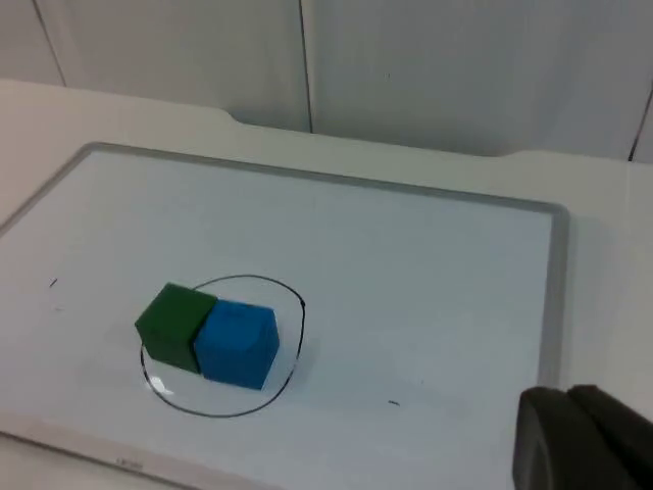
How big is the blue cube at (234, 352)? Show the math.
True size ≈ 6.7 cm
Edges: (228, 383), (244, 303)
Size in pixels = sqrt((244 - 228)^2 + (383 - 303)^2) = 82 px
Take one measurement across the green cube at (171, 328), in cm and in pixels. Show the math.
True size ≈ 6.5 cm
Edges: (162, 362), (184, 287)
Size in pixels = sqrt((184 - 162)^2 + (362 - 287)^2) = 78 px
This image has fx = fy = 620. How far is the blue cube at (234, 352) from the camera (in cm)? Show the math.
Depth = focal length * true size / size in pixels = 620 * 6.7 / 82 = 50.7 cm
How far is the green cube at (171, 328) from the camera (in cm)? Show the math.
Depth = focal length * true size / size in pixels = 620 * 6.5 / 78 = 51.7 cm
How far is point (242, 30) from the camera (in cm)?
78.5
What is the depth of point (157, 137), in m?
0.825
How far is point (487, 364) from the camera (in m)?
0.516
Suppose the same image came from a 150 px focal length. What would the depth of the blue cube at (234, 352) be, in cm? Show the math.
Depth = focal length * true size / size in pixels = 150 * 6.7 / 82 = 12.3 cm
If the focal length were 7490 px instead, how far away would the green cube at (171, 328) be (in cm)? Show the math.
Depth = focal length * true size / size in pixels = 7490 * 6.5 / 78 = 624.2 cm
